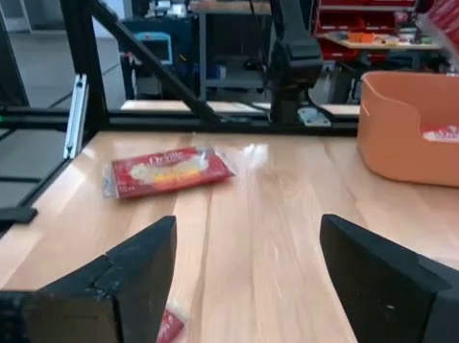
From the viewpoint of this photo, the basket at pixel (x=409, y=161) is 411 mm away.
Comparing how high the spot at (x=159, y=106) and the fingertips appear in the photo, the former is higher.
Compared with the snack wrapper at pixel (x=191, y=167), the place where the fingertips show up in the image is lower.
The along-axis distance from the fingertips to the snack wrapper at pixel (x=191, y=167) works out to 321 mm.
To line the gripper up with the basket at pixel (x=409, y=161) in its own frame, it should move 244 mm right and 73 mm down.
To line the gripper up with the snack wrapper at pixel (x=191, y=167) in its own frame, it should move 49 mm left and 90 mm down.
